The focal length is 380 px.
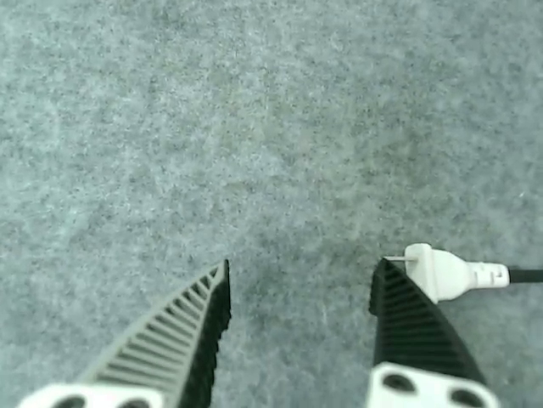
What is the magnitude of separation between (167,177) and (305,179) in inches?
2.35

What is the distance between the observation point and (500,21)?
0.633ft

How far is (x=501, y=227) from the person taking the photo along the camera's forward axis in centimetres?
16.7

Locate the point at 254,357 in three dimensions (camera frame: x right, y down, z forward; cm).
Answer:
(-0.6, 5.9, 14.9)

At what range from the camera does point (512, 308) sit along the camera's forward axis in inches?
6.26

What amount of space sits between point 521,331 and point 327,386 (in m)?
0.08

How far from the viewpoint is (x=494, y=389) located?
15.1cm

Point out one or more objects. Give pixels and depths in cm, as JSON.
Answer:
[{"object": "loose plug", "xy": [441, 272], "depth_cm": 14.5}]

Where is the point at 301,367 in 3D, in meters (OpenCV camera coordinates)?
(0.012, 0.063, 0.149)

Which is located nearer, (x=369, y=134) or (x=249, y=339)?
(x=249, y=339)

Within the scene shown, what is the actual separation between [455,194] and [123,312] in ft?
0.48

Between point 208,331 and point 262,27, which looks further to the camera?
point 262,27

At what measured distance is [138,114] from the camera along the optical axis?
170 millimetres

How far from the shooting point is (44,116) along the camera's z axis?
6.60 inches

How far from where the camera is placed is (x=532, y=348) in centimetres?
15.5

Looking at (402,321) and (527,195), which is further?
(527,195)

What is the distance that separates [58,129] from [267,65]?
0.317ft

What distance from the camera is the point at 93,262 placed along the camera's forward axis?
15.4 cm
